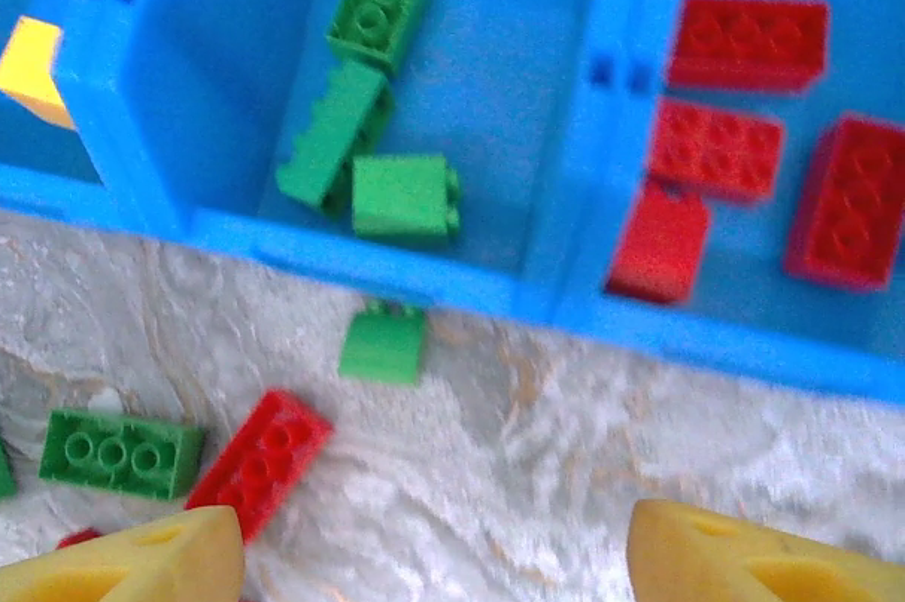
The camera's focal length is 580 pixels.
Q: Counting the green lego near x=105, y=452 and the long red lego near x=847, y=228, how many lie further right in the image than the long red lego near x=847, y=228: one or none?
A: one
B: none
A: B
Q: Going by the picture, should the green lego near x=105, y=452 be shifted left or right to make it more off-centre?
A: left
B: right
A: A
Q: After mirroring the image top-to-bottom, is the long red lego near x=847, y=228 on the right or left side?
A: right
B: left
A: A
